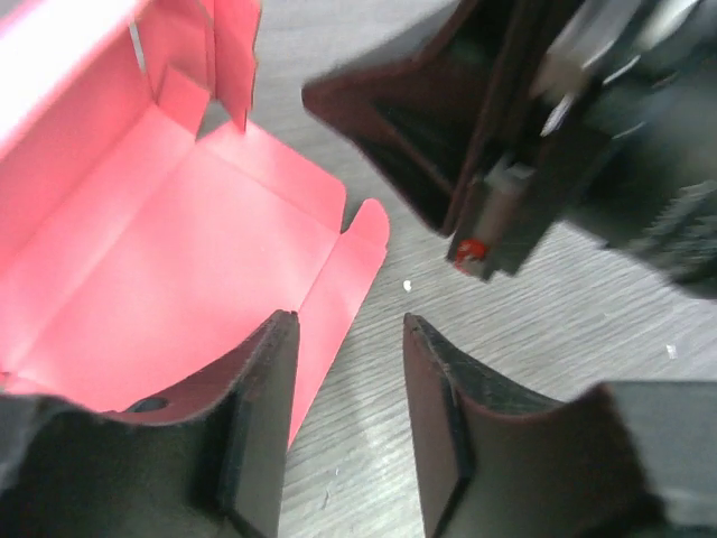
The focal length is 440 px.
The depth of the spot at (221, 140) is 210 mm.
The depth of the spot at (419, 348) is 118 mm.
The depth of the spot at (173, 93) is 194 mm.
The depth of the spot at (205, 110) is 197 mm.
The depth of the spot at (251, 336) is 120 mm.
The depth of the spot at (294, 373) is 148 mm.
